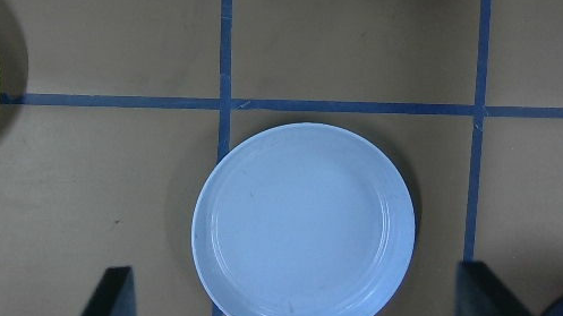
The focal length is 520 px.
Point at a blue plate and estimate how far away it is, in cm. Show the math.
Location: (304, 216)
Opposite edges: (193, 232), (414, 232)
Apparent size = 414 − 193 = 221 px
Real size ≈ 20.2 cm
Depth = focal length × real size ÷ apparent size = 520 × 20.2 ÷ 221 = 47.5 cm
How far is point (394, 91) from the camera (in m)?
0.491
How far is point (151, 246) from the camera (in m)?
0.484
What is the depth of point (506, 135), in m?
0.502
